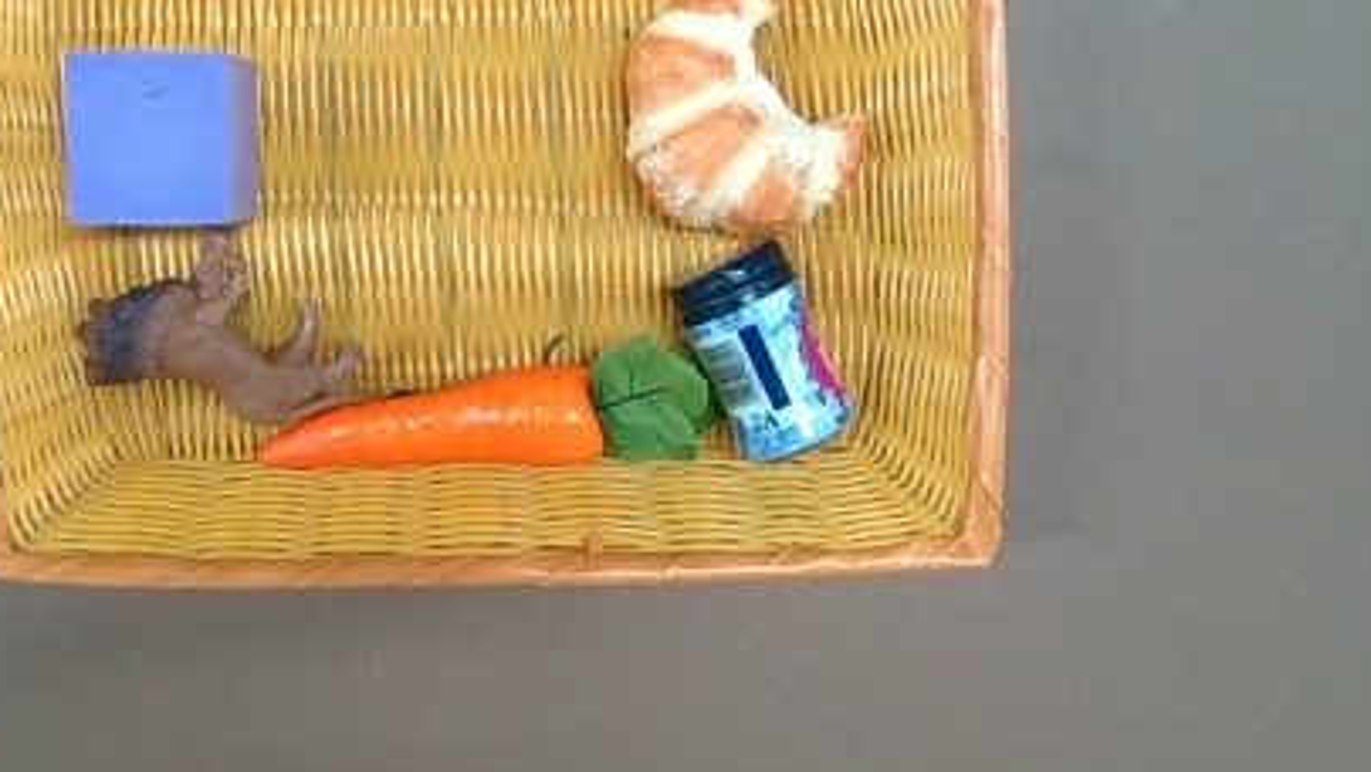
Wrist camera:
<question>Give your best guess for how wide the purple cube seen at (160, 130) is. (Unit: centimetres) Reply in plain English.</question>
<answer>A gripper closing on the purple cube seen at (160, 130) needs an opening of about 6.8cm.</answer>
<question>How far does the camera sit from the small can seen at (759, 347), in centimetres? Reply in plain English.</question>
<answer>The small can seen at (759, 347) lies at roughly 49.6cm from the camera.</answer>
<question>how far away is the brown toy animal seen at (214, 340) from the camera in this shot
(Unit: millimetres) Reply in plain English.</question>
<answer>The depth of the brown toy animal seen at (214, 340) is 516mm.</answer>
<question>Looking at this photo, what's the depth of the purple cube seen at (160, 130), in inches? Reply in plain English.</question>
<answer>In camera coordinates, the purple cube seen at (160, 130) has a depth of 18.6in.</answer>
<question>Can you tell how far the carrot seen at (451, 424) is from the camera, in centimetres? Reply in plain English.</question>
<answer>From where the picture was taken, the carrot seen at (451, 424) is about 52.0cm away.</answer>
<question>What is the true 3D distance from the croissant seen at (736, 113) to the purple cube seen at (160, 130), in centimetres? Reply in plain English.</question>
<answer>The Euclidean distance from the croissant seen at (736, 113) to the purple cube seen at (160, 130) measures 21.0cm.</answer>
